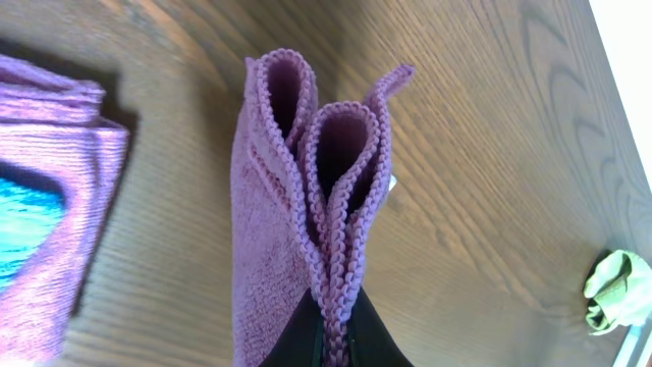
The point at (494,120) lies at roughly 35 centimeters from the camera.
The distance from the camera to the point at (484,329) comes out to 43 centimeters.
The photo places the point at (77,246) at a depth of 15 centimeters.
